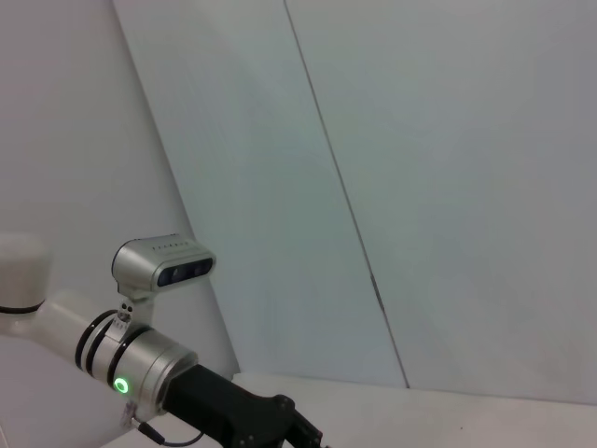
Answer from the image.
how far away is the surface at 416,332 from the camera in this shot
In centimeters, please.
Approx. 72.9 centimeters.
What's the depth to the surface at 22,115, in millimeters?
Approx. 938 millimeters.
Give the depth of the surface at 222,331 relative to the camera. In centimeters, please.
Approx. 110.0 centimeters.
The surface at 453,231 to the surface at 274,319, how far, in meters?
Approx. 0.420 meters.
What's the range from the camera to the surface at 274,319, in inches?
Approx. 38.1 inches.
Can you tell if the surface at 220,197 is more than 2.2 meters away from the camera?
No.
